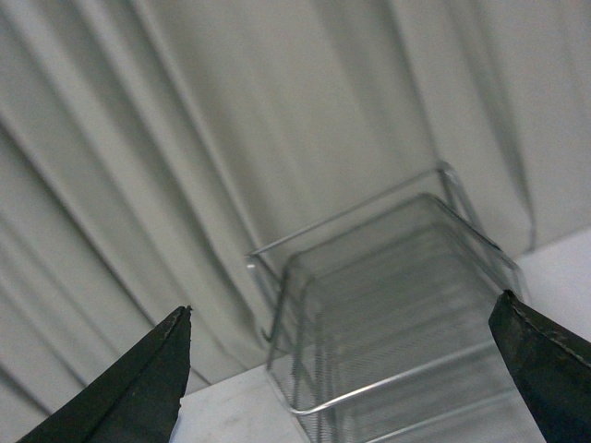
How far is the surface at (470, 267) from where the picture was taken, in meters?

The depth is 0.535 m.

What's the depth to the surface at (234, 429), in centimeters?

About 60.3 cm from the camera.

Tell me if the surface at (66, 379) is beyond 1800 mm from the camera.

nope

